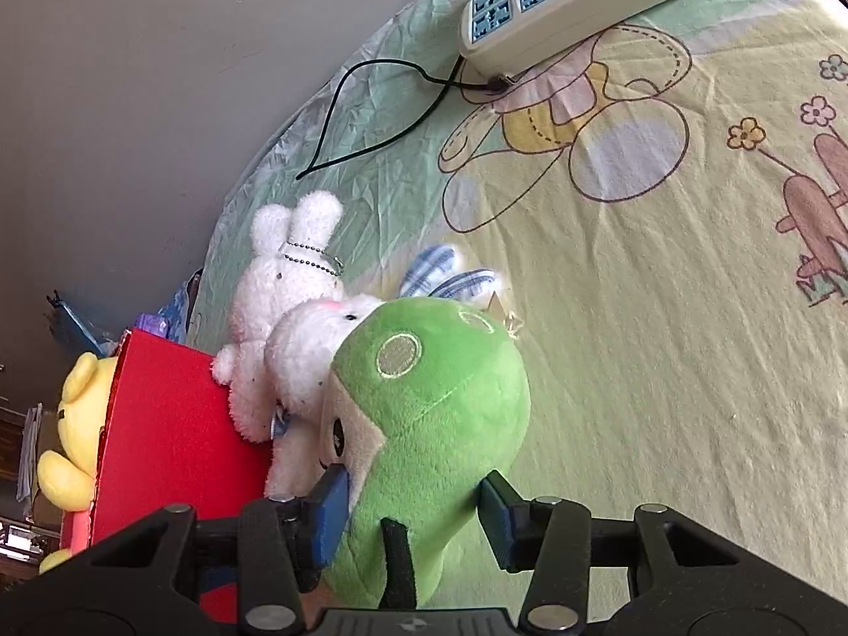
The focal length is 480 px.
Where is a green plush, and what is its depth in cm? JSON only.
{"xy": [442, 432], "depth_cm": 12.0}
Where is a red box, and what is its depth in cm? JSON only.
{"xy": [171, 432], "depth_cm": 27.5}
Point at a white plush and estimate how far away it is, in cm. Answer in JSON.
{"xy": [313, 355], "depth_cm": 20.8}
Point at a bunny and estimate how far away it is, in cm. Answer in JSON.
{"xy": [287, 251], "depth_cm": 28.1}
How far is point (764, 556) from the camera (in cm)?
10.8
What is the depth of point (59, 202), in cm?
68.6
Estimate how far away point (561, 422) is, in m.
0.181
